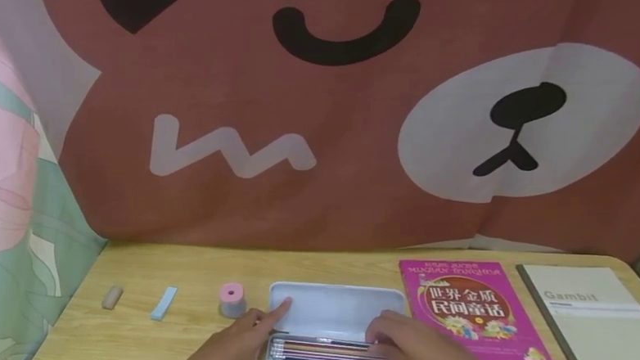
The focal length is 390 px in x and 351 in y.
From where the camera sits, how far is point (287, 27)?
525 mm

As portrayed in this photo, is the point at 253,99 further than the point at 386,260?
No

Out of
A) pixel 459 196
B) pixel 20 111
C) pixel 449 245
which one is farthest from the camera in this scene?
pixel 449 245

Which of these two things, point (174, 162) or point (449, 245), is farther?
point (449, 245)

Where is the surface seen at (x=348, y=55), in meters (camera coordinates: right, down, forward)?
(0.036, -0.190, 0.557)

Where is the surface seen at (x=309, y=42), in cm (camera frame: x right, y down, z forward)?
(-1.7, -20.8, 54.1)

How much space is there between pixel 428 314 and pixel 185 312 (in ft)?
1.329

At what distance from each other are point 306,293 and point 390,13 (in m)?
0.452

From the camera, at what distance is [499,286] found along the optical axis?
0.722 m

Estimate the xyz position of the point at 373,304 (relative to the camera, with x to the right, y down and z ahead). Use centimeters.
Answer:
(7.7, 21.1, 61.0)

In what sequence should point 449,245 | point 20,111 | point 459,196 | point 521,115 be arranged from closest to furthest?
point 20,111
point 521,115
point 459,196
point 449,245

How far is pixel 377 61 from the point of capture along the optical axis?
56.8 cm

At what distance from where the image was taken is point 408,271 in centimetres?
74.8

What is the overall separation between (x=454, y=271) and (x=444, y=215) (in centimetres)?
11.2

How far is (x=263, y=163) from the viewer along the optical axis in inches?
25.78

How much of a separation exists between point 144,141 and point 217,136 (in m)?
0.130

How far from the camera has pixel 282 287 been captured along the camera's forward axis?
0.610m

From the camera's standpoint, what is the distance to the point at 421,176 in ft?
2.246

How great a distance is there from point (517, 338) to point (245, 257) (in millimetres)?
463

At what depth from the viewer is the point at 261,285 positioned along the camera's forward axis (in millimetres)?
696

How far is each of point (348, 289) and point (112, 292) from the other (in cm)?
43.6

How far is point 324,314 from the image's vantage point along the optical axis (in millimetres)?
609

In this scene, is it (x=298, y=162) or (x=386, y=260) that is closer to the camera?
(x=298, y=162)
